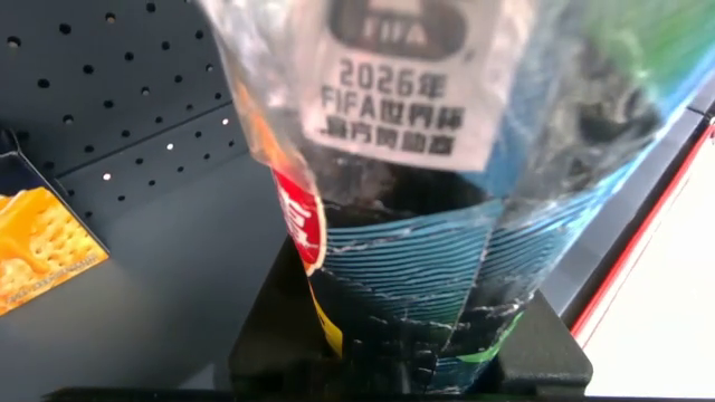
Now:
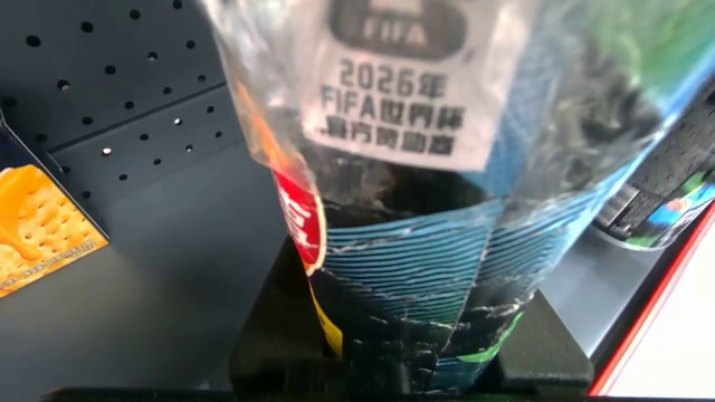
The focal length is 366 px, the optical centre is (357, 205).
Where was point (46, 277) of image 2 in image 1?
[53, 289]
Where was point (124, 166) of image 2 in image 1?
[122, 188]
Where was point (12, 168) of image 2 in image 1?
[26, 190]
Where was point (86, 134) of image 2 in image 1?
[88, 161]
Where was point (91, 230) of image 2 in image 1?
[93, 245]
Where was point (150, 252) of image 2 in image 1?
[146, 264]
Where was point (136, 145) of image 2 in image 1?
[133, 169]
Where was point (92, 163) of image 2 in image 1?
[93, 186]
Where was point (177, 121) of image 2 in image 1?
[169, 145]
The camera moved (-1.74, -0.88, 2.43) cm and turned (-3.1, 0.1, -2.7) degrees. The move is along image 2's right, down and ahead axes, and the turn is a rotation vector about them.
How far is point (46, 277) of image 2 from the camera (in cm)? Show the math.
In image 1: (53, 289)
Lens distortion: small
Corrected for the turn = (53, 289) rotated by (3.1, -0.1, 2.7) degrees = (52, 254)
Disparity in y = 254 - 277 = -23 px
Pixels from centre = 254 - 205 = 49 px
Depth = (focal length * move down - pixels from centre * move ahead) / disparity = (366 * (-0.88) - 49 * 2.43) / (-23) = (-322.08 - 119.07) / (-23) = -441.15 / (-23) = 19.2 cm
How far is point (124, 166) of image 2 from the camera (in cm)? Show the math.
In image 1: (122, 188)
Lens distortion: small
Corrected for the turn = (122, 188) rotated by (3.1, -0.1, 2.7) degrees = (121, 157)
Disparity in y = 157 - 166 = -9 px, too small to triangulate
Depth ~ 22.2 cm
